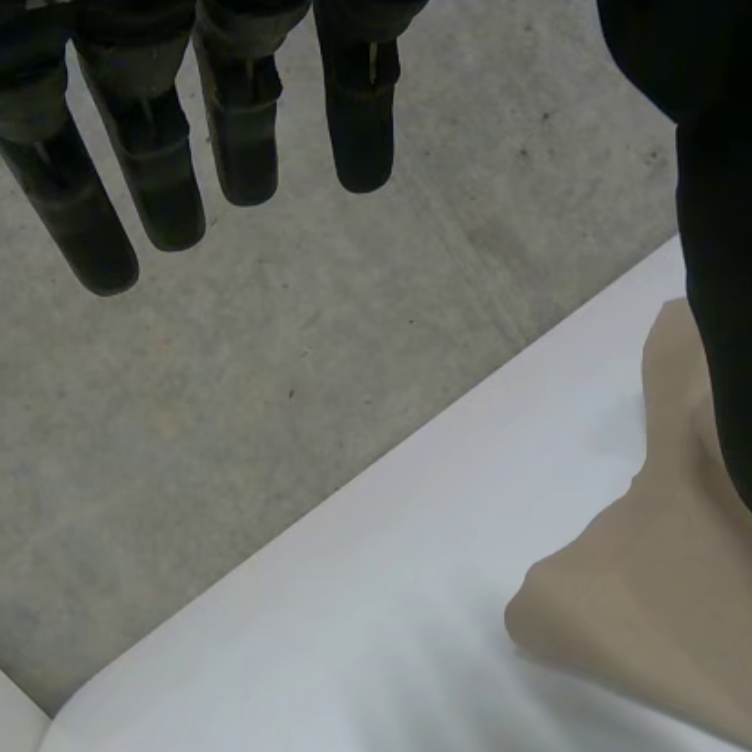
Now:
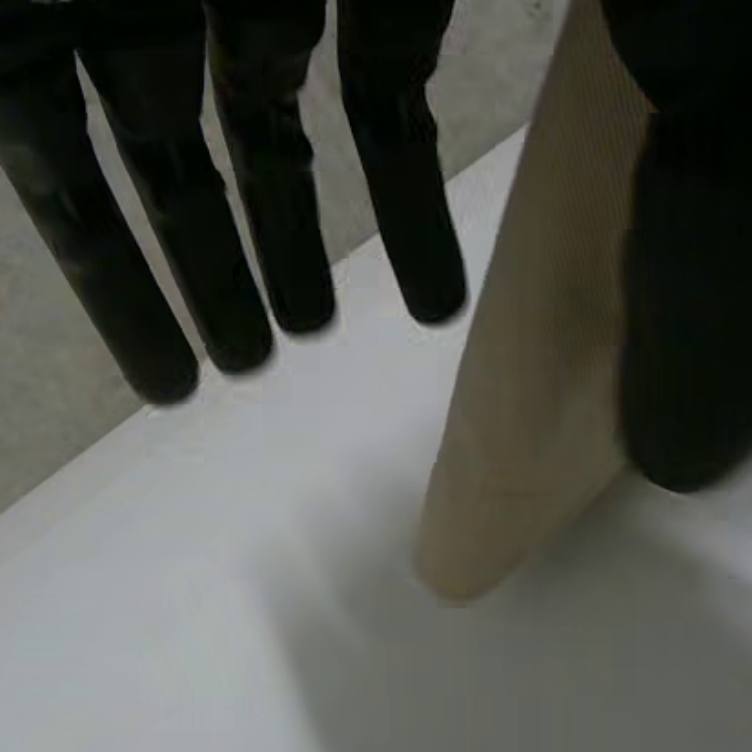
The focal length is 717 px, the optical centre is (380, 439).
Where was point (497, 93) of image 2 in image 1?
[618, 232]
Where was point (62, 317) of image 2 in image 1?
[236, 442]
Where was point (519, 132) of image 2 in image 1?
[645, 260]
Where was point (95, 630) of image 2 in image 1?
[318, 745]
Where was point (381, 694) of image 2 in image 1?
out of view
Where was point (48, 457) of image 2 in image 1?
[218, 563]
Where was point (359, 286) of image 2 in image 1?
[504, 420]
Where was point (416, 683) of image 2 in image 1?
out of view
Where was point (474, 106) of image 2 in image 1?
[596, 244]
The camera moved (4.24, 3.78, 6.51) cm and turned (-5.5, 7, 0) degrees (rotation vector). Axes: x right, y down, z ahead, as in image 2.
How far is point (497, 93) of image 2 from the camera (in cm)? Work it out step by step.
Same point in image 1: (618, 232)
Lens distortion: small
With the camera's turn undone = (618, 232) rotated by (5.5, -7, 0) degrees = (530, 163)
Shift in y = 163 - 93 = 70 px
Pixels from centre = 163 - 439 = -276 px
Depth = (focal length * move down - pixels from centre * move ahead) / shift = (717 * 3.78 - (-276) * 6.51) / 70 = (2710.26 - (-1796.76)) / 70 = 4507.02 / 70 = 64.4 cm
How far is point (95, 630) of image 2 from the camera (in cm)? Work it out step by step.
Same point in image 1: (318, 745)
Lens distortion: small
With the camera's turn undone = (318, 745) rotated by (5.5, -7, 0) degrees = (232, 671)
Shift in x = 232 - 95 = 137 px
Pixels from centre = 232 - 380 = -148 px
Depth = (focal length * move right - pixels from centre * move ahead) / shift = (717 * 4.24 - (-148) * 6.51) / 137 = (3040.08 - (-963.48)) / 137 = 4003.56 / 137 = 29.2 cm
